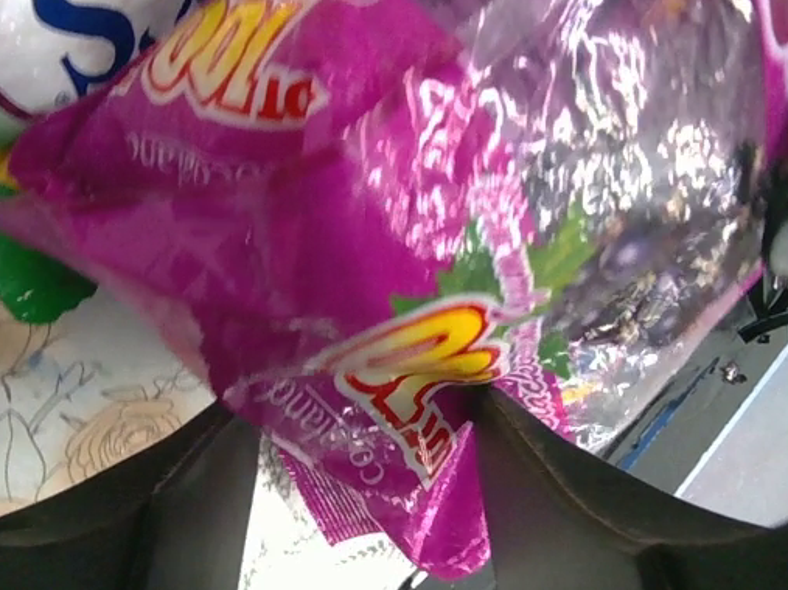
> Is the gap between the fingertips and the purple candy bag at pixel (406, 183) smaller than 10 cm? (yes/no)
Yes.
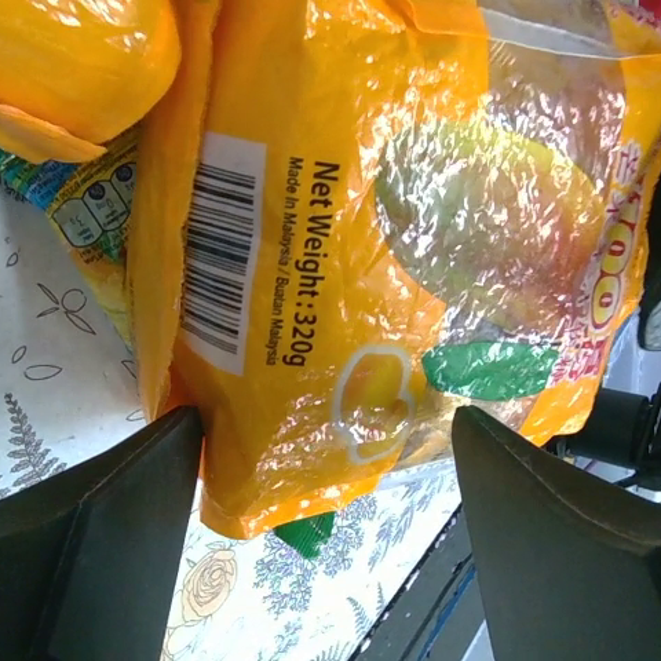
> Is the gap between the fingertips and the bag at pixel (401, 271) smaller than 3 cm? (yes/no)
No.
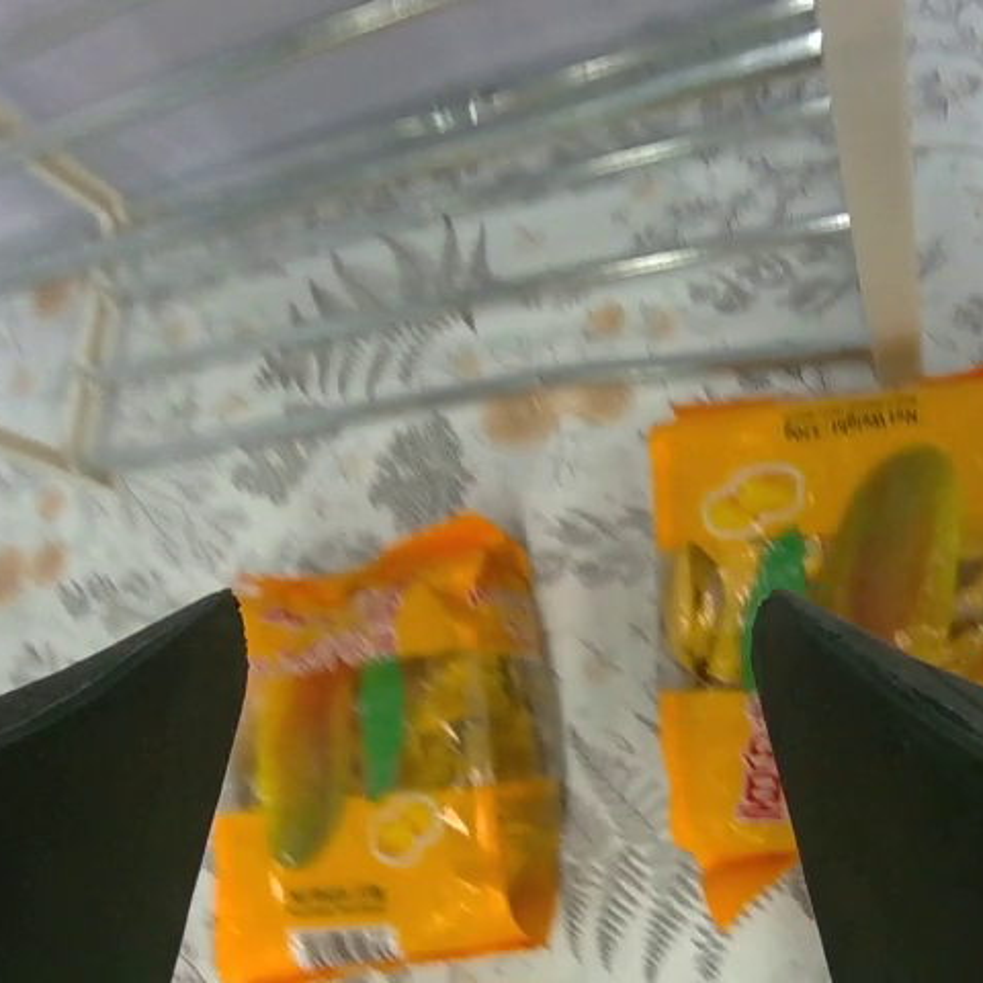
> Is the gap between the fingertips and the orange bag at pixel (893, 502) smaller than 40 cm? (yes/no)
Yes.
